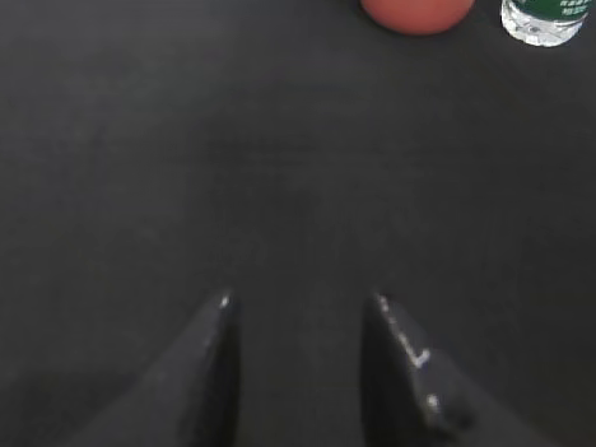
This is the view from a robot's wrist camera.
I'd like the distance from the camera to pixel x=102, y=327.
Answer:
That's 30.3 cm.
Need depth of pixel x=27, y=79 from the camera.
Answer:
Somewhere near 40.8 cm.
Is the separation between pixel x=124, y=201 and the camera under 20 cm? (Y/N)
Answer:
N
Could you estimate how far pixel x=586, y=373 is from the camera?
Answer:
Pixel x=586, y=373 sits about 30.1 cm away.
Depth comparison between pixel x=563, y=361 and pixel x=278, y=40: which is farther?
Answer:
Probably pixel x=278, y=40.
How far is it from pixel x=563, y=361 over to pixel x=161, y=262?
Answer:
roughly 20.1 cm
If I'm looking through this camera, how far away is pixel x=161, y=262?
Answer:
It's 32.6 cm away.
how far between pixel x=124, y=201 and pixel x=586, y=373
Answer:
~24.8 cm
